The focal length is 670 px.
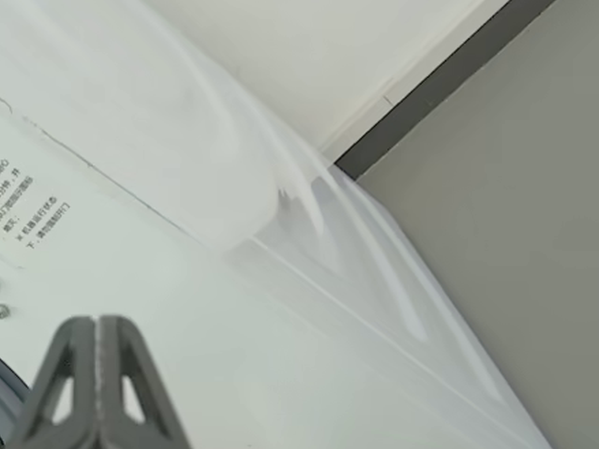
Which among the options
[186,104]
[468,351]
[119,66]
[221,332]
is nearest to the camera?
[221,332]

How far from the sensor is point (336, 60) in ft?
3.064

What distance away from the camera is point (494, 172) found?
0.867 metres

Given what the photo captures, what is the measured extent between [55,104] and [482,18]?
28.95 inches

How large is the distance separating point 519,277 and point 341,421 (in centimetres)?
40.1

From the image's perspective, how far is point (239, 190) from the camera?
450 millimetres

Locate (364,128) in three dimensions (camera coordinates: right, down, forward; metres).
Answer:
(0.079, -0.125, 0.980)

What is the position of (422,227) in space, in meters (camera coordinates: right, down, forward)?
(0.139, 0.005, 0.893)

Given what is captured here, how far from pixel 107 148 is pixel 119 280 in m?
0.064

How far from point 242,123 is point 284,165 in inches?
2.17

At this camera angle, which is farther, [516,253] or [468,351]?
[516,253]

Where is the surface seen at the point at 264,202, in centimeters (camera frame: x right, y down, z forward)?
(-2.5, -1.6, 48.0)

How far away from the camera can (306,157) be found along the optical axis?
2.593ft

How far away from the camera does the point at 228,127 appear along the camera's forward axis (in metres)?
0.580

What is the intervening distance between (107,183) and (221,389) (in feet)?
0.461

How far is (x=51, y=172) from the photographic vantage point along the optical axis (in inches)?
11.11

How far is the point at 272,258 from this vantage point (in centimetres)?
39.8

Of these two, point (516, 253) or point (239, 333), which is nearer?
point (239, 333)

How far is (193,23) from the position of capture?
0.859 metres

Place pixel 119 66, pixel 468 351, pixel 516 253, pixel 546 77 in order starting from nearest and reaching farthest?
1. pixel 119 66
2. pixel 468 351
3. pixel 516 253
4. pixel 546 77

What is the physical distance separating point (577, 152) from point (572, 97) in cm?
8.1

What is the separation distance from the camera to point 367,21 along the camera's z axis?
0.917 metres

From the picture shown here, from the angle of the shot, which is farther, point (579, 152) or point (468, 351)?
point (579, 152)
